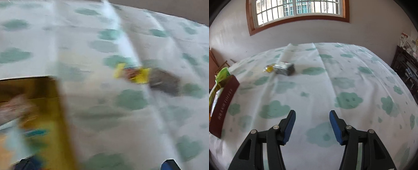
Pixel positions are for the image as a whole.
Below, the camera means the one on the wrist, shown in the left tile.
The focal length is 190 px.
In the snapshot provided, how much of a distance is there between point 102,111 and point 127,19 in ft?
1.08

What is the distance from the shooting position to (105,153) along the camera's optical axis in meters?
0.25

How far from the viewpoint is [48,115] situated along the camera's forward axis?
265mm

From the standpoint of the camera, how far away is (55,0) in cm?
51.4

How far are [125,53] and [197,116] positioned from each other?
202 millimetres

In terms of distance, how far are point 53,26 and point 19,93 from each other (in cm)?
22.1

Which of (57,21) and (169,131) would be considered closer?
(169,131)

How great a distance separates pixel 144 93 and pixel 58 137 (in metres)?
0.18

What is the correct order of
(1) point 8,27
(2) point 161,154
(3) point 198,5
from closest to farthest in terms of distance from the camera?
(2) point 161,154 < (1) point 8,27 < (3) point 198,5

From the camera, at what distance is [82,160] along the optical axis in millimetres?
234

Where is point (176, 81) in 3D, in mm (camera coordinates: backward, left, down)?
(-351, -141, -9)

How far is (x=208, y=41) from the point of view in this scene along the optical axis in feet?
2.01

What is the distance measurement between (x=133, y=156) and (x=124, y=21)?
368mm

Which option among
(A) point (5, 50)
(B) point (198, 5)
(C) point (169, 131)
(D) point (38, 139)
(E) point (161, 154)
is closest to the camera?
(D) point (38, 139)

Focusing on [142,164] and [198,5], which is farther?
[198,5]

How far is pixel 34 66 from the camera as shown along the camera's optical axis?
1.062 feet

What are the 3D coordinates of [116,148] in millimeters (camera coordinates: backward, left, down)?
(-259, -17, 89)

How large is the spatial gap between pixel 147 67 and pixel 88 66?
0.13m

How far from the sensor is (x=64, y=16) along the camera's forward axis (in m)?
0.46

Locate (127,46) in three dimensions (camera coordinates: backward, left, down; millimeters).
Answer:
(-414, -51, -85)

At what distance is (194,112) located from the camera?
1.147 ft

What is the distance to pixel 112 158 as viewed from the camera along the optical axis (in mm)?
247

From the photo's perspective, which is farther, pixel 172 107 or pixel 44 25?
pixel 44 25
